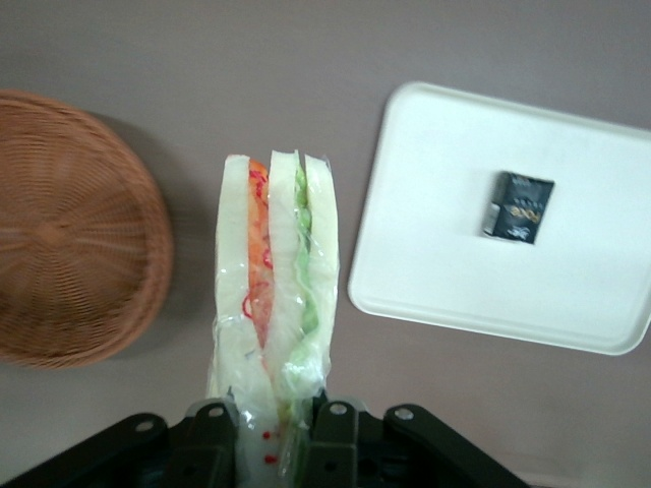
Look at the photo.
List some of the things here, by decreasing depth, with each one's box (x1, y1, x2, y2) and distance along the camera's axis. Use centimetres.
- white plastic tray: [349, 83, 651, 355]; 47.0 cm
- brown wicker basket: [0, 90, 173, 368]; 45.1 cm
- small black packet: [483, 172, 554, 244]; 42.8 cm

